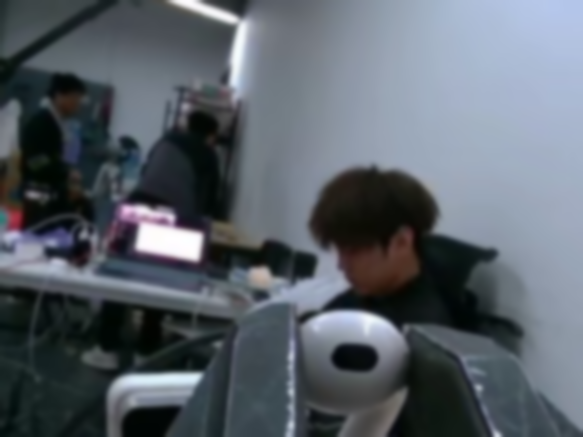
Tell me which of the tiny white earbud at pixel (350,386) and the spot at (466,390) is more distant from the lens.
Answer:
the tiny white earbud at pixel (350,386)
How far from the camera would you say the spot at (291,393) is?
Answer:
about 7.1 centimetres
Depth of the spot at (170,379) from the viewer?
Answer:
about 22.9 centimetres
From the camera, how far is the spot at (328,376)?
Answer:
about 9.9 centimetres
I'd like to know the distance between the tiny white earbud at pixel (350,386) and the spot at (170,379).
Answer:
about 14.2 centimetres
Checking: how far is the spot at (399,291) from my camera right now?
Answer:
about 126.7 centimetres
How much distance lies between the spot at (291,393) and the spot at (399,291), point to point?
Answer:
about 121.8 centimetres
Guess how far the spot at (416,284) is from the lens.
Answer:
about 127.2 centimetres
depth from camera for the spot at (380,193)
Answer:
about 121.3 centimetres
